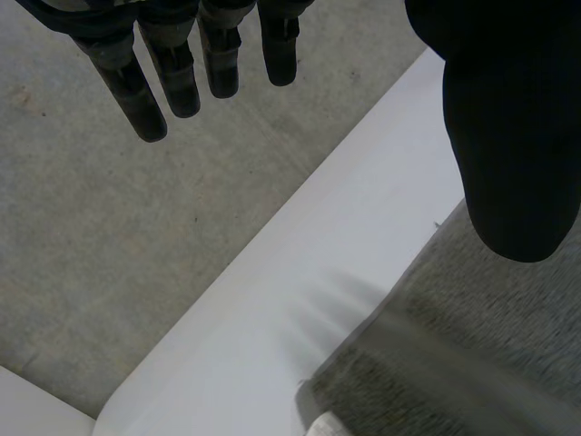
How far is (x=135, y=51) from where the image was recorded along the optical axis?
22.32 inches

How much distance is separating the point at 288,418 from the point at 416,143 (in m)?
0.34

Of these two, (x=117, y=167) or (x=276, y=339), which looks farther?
(x=117, y=167)

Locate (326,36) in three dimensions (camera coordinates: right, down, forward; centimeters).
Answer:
(6.7, -35.6, 68.4)

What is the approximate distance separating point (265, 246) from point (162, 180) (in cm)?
20.9

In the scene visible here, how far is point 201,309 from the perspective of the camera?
0.58 m

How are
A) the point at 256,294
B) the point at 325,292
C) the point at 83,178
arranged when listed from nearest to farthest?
the point at 325,292
the point at 256,294
the point at 83,178

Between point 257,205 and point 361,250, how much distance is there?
1.114ft

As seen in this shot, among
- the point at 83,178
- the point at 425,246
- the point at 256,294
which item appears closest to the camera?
the point at 425,246

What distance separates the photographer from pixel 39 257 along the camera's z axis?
54.8cm

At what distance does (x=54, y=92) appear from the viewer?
53.4cm

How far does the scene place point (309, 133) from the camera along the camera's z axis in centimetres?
69.0

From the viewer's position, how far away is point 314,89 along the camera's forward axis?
2.250 feet

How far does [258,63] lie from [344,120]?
0.20 m

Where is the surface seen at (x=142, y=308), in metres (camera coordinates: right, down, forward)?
(-0.255, 0.150, 0.610)

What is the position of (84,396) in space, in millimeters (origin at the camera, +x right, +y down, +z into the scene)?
(-345, 293, 589)

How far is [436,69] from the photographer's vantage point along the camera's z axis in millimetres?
611

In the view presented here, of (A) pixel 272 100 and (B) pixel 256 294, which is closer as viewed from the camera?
(B) pixel 256 294

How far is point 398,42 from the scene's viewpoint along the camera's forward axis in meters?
0.74

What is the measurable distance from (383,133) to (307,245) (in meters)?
0.24

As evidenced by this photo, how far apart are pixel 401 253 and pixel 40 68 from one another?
0.58 meters

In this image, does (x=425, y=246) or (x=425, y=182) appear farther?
(x=425, y=182)

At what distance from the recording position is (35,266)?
1.795 feet
